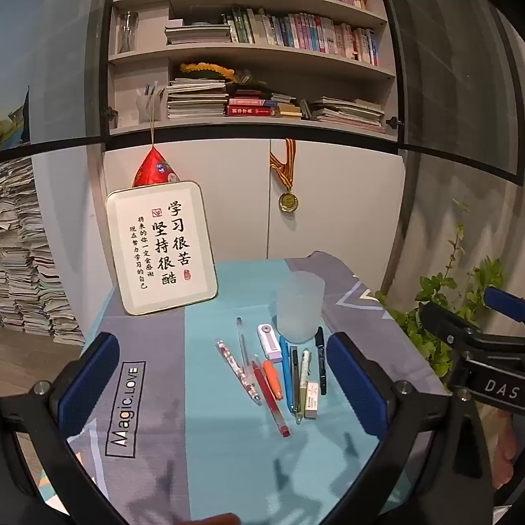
quick one: does the black-capped pen @ (x=320, y=332) move right or left to get to the framed sign?
=> Left.
To end up at the orange pen @ (x=272, y=376), should the framed sign be nudged left or right?
=> Right.
Is the framed sign narrower than a width of 0.1 meters?
=> No.
Compared with the framed sign, is the cup on the right or the left in the picture?
=> Right.
The orange pen @ (x=272, y=376) is staying where it is; to get the framed sign there, must it go farther from the camera or closer to it?
=> Closer.
Relative to the photo, should the orange pen @ (x=272, y=376) be pushed down or up so it arrives at the framed sign?
=> Up.
is the orange pen @ (x=272, y=376) down or up from the cup in the photo? one word answer
=> Down.
